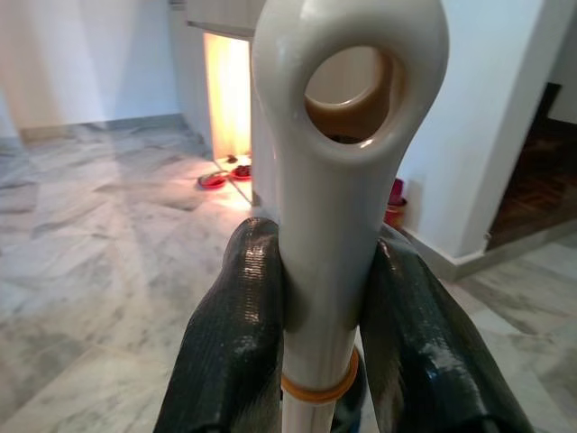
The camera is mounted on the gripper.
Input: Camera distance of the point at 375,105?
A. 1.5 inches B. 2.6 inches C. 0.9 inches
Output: B. 2.6 inches
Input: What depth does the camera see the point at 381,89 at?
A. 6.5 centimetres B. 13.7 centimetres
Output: A. 6.5 centimetres
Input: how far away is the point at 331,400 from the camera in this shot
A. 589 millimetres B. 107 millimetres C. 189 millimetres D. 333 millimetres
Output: B. 107 millimetres
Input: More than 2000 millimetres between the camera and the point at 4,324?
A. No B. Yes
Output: A. No
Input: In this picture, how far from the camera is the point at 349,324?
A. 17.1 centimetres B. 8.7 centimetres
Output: B. 8.7 centimetres
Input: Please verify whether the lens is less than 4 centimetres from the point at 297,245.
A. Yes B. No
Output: B. No
